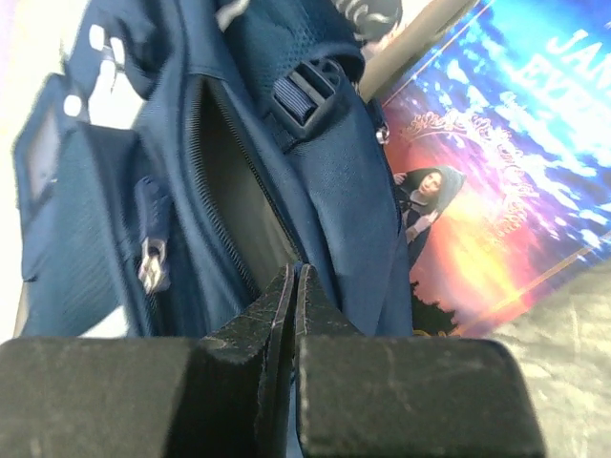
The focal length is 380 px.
viewer distance to the student bag at <344, 190> (cm) = 16.5
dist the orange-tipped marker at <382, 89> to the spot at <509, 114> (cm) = no orange-tipped marker in this image
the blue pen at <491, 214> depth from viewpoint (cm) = not in view
the spot at <311, 141> depth from viewpoint (cm) = 16.5
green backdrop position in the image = no green backdrop visible
